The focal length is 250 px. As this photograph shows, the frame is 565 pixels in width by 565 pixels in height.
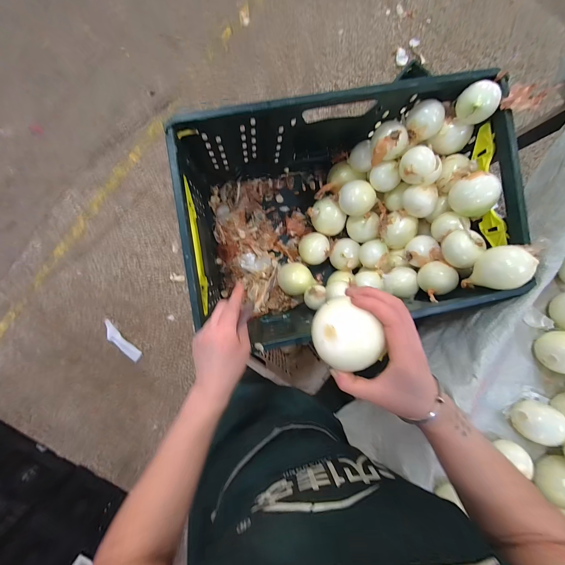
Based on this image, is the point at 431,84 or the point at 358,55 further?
the point at 358,55

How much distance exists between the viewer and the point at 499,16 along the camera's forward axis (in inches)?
50.40

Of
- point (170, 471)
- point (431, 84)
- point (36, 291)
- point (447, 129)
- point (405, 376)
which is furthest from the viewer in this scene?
point (36, 291)

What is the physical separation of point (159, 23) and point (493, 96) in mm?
1584

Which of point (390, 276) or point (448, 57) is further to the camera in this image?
point (448, 57)

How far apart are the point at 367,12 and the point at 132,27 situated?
46.42 inches

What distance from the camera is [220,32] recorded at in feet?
4.093

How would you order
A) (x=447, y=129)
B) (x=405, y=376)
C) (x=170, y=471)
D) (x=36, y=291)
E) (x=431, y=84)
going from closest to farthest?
(x=405, y=376)
(x=170, y=471)
(x=431, y=84)
(x=447, y=129)
(x=36, y=291)

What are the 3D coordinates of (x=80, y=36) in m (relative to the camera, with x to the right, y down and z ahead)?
(-0.993, -1.207, 1.215)

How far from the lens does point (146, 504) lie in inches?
10.87

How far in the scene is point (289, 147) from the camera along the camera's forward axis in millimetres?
572

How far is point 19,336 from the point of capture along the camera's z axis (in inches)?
47.08

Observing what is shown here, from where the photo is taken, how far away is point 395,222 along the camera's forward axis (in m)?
0.570

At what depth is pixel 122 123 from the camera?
1230 mm

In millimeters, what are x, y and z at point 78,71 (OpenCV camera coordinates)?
(-1004, -1043, 1220)

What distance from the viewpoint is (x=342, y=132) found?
0.574 metres

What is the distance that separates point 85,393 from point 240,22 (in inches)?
78.42

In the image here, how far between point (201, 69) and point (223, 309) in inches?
57.98

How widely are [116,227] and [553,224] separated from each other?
5.011 ft

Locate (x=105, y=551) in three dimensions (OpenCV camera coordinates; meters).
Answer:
(-0.183, 0.278, 0.255)

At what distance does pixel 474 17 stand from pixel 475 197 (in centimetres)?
160.0

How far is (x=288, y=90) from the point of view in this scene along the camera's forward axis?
4.142 feet

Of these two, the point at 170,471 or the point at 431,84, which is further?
the point at 431,84
